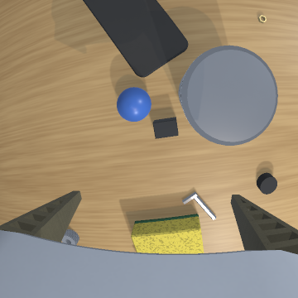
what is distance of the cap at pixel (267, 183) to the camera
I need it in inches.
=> 9.4 inches
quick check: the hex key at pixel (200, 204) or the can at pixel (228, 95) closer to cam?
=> the can
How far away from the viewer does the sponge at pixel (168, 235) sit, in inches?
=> 10.0 inches
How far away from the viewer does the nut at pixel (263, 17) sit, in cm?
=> 18.7 centimetres
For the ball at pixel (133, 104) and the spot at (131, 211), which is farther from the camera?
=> the spot at (131, 211)
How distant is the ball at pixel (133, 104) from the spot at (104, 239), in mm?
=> 238 millimetres
